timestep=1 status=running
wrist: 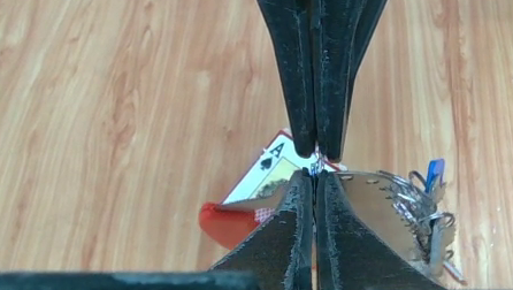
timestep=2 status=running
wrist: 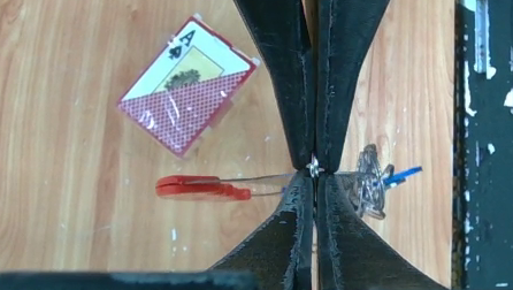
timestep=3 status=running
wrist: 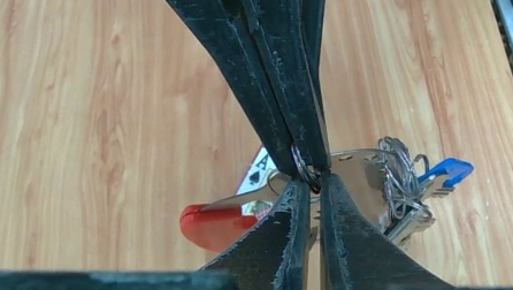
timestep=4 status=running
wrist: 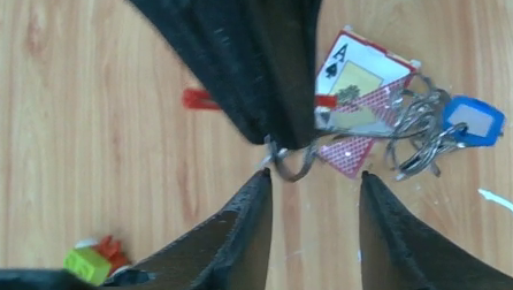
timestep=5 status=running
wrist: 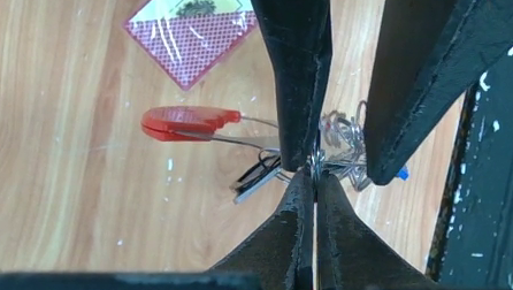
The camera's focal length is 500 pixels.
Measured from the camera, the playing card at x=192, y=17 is 0.35 metres away.
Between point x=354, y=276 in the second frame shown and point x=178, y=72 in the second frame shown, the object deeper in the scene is point x=178, y=72 in the second frame shown.
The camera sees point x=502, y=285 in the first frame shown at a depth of 0.34 metres.
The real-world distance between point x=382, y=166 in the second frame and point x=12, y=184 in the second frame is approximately 0.28 metres.
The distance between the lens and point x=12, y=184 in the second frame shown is 0.40 metres.
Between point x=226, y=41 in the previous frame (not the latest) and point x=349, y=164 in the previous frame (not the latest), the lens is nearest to point x=226, y=41 in the previous frame (not the latest).
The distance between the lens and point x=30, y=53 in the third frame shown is 0.57 metres.
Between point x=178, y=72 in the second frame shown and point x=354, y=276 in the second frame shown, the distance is 0.32 metres.
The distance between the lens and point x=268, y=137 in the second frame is 0.39 metres.
